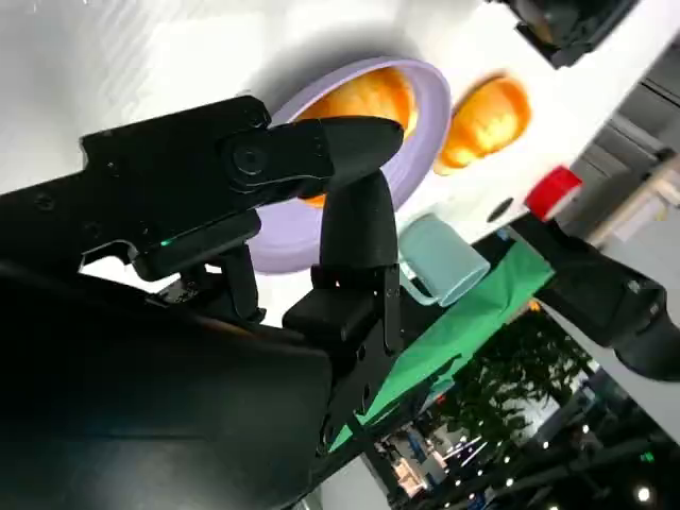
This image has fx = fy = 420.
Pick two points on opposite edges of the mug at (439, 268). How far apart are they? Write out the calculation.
True size ≈ 11.6 cm
Edge pixels: (402, 231), (465, 294)
Size in the image = √((465 - 402)² + (294 - 231)²) = 89 px
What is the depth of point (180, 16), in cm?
17.9
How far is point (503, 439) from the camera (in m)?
4.084
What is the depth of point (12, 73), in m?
0.158
